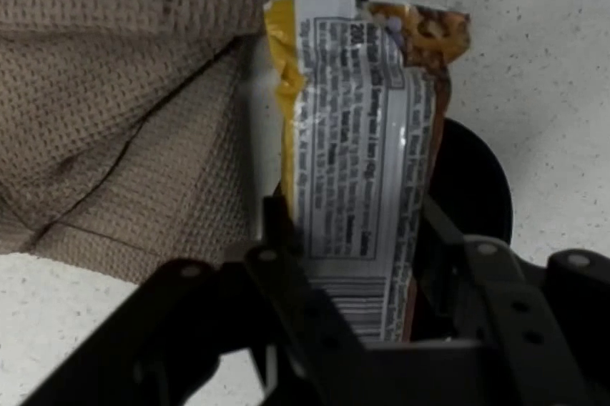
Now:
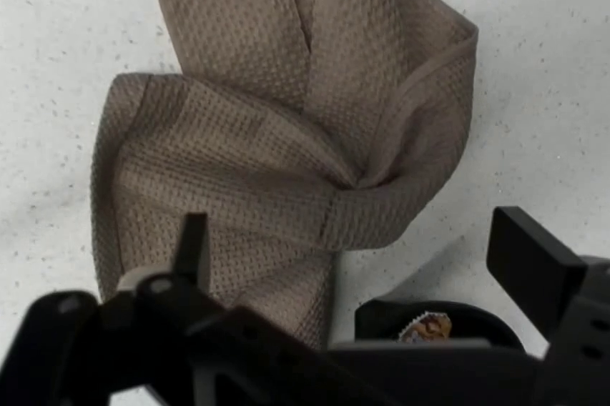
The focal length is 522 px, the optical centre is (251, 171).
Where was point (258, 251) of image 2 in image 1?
[120, 74]
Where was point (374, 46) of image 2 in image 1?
out of view
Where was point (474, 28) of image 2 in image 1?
out of view
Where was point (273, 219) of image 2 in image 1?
[100, 4]
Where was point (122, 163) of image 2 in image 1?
out of view
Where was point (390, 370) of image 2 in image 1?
on the gripper
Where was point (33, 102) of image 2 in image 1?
out of view
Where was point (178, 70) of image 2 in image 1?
out of view
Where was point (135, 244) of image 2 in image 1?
out of view
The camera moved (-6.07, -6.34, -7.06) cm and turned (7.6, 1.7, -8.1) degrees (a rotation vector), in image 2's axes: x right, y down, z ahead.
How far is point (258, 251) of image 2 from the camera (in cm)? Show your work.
Match in image 1: (120, 74)
Lens distortion: small
Without the rotation = (120, 74) rotated by (-7.6, -1.7, 8.1) degrees = (116, 125)
Disparity in x = 116 - 258 = -142 px
Pixels from centre = 116 - 251 = -135 px
Depth = (focal length × move right - pixels from centre × move ahead) / disparity = (522 × (-6.07) - (-135) × (-7.06)) / (-142) = (-3168.54 - 953.1) / (-142) = -4121.64 / (-142) = 29.0 cm
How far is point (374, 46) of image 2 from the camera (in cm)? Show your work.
Match in image 1: out of view, so can't triangulate
Depth by eye ≈ 27.6 cm
